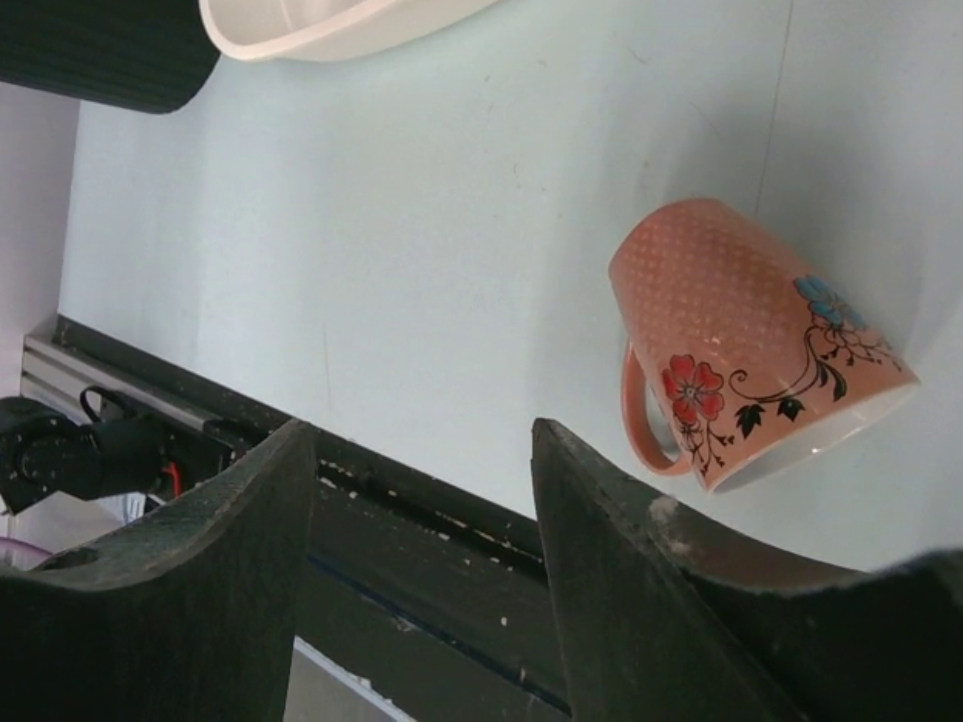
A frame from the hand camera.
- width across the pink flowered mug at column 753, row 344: 5 inches.
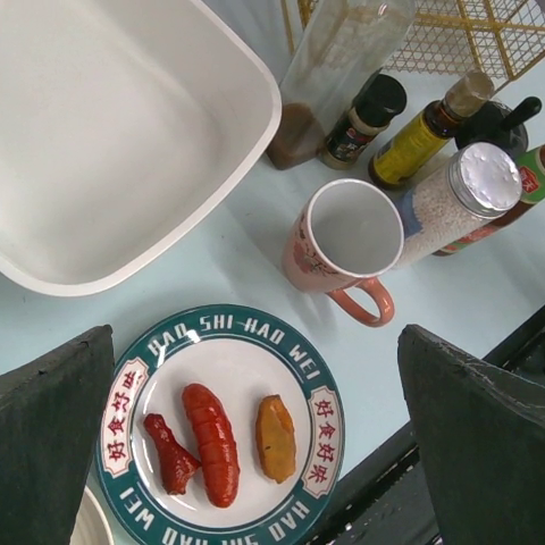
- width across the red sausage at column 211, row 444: 1 inch.
